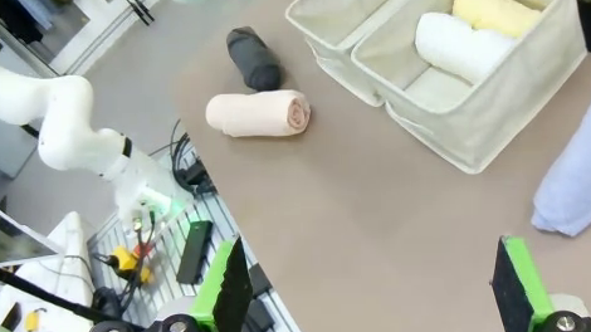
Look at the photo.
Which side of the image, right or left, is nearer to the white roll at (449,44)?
right
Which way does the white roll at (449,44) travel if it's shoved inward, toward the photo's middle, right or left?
left
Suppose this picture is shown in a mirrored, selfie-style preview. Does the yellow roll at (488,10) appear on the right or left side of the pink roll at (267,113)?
left
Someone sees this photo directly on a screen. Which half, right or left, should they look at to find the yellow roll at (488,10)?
right
